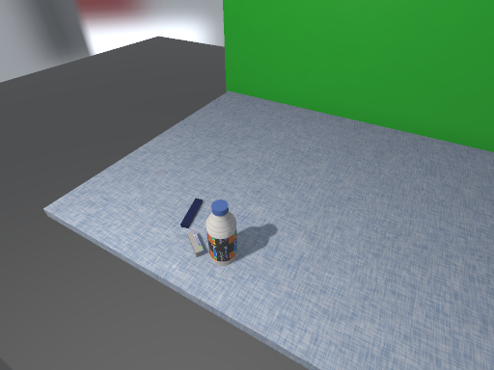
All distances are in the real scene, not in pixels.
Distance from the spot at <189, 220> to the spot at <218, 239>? 16 centimeters
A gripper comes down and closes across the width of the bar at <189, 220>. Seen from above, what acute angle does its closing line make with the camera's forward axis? 76 degrees
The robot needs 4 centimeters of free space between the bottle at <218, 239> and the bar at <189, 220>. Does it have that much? yes
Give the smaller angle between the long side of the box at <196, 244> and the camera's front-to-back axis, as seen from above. 27 degrees
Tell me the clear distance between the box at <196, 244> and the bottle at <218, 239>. 1 centimeter
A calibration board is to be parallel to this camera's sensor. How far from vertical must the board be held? 40 degrees
